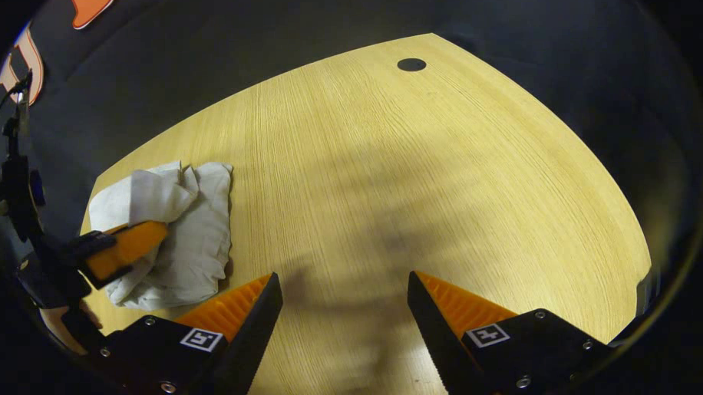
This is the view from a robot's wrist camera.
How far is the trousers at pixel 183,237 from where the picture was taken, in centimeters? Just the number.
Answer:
25.3
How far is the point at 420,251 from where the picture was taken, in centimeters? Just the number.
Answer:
22.4
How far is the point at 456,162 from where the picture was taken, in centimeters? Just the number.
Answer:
25.9
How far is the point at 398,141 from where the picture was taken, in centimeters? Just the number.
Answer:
29.5
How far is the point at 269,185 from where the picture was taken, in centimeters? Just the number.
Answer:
31.5
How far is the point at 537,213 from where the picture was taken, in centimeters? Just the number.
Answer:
20.4
